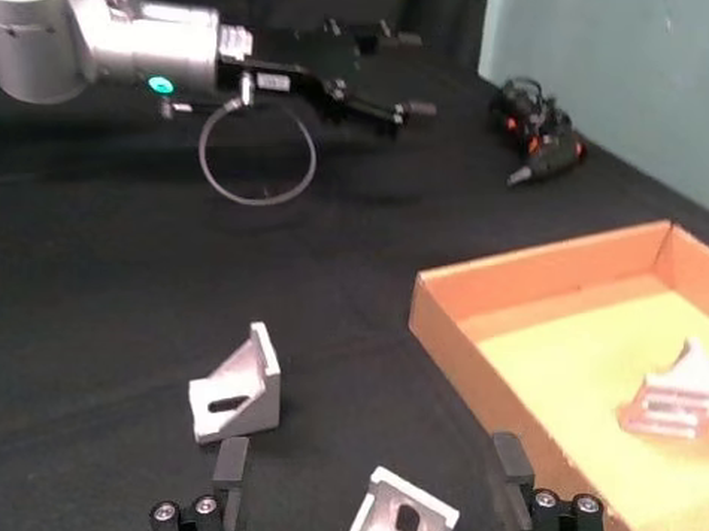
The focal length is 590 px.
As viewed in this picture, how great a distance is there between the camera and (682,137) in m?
0.818

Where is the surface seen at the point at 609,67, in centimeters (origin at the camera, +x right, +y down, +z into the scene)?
(38.8, -30.1, 90.0)

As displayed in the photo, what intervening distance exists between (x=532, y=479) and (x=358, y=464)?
0.475 ft

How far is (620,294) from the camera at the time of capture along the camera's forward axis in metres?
0.407

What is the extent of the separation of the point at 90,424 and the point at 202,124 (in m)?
0.348

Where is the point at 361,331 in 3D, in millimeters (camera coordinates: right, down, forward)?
(4, 39, 352)

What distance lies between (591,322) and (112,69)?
0.343 metres

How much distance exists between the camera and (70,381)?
300 millimetres

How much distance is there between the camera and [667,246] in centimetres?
41.4

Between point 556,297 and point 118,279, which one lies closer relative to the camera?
point 118,279

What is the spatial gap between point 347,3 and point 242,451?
0.908 m

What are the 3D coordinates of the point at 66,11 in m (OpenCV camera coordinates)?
(-0.173, -0.153, 0.339)

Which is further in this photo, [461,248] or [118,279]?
[461,248]

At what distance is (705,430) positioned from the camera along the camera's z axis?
0.317 meters

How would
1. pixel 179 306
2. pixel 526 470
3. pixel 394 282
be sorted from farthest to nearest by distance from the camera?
pixel 394 282 → pixel 179 306 → pixel 526 470

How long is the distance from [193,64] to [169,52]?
0.053ft

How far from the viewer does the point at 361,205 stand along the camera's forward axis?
46.9cm

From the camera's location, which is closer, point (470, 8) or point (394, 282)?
point (394, 282)

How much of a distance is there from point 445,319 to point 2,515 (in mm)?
223

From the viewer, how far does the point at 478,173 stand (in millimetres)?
532

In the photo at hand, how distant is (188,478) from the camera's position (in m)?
0.264

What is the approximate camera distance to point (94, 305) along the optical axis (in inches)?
13.67

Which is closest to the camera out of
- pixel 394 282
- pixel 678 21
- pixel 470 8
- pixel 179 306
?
pixel 179 306
